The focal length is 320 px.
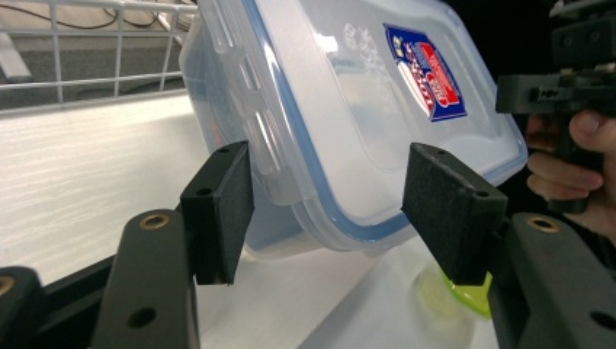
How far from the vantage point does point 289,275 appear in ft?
1.185

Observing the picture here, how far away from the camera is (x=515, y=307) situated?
0.069m

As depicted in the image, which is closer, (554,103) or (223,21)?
(223,21)

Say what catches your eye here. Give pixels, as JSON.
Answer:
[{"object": "box", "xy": [349, 109]}]

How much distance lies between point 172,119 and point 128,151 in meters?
0.086

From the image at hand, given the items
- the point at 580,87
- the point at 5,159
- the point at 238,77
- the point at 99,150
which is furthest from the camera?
the point at 99,150

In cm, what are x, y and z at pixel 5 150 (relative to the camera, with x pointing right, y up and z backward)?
(-30.5, 2.4, -31.6)

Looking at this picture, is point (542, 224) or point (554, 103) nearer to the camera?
point (542, 224)

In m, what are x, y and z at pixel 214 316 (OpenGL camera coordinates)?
(-0.088, -0.133, -0.296)

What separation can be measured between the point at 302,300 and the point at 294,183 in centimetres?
25.8

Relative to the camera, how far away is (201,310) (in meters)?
0.294

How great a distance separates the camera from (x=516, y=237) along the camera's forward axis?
2.69 inches

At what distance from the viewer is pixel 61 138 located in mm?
353

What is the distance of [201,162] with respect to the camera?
16.61 inches

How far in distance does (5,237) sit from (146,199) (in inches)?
4.60

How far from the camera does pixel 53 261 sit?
0.274 m

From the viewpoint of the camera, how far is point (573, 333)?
0.157ft

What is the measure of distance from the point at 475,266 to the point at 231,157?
0.077 m
